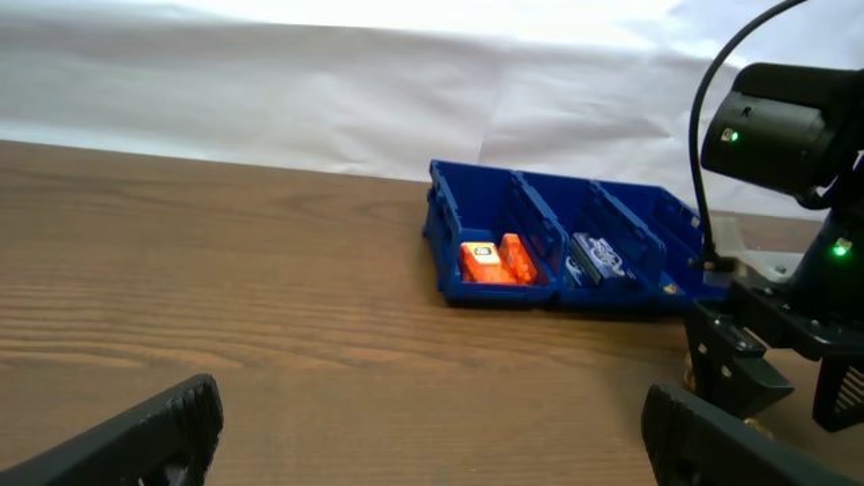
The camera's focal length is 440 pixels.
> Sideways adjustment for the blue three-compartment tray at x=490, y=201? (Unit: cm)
5.2cm right
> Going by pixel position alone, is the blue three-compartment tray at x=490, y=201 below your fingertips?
no
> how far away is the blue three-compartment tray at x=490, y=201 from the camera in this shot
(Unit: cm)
~51.4cm
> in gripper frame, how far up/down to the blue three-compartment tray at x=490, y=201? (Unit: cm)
11.2cm down
